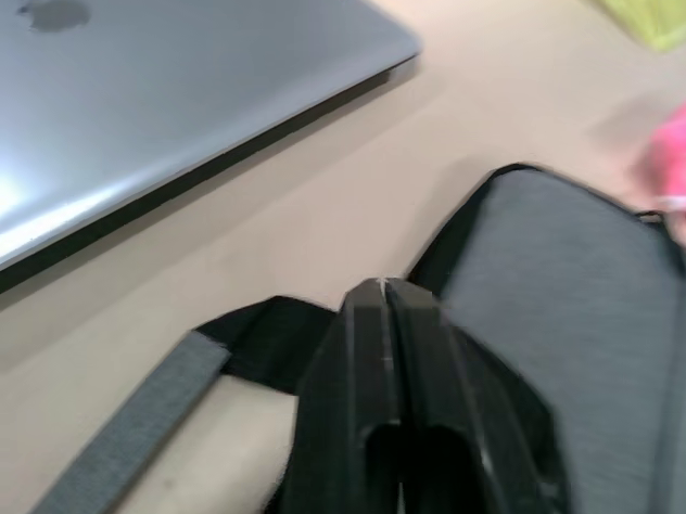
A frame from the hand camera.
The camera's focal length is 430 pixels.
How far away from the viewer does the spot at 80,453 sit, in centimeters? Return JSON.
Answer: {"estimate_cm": 11.4}
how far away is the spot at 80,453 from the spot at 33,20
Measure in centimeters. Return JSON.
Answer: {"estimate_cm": 16.5}
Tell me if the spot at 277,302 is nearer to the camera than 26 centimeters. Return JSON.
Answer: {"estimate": true}
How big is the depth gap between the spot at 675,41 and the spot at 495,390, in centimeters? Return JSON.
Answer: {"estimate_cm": 29.1}
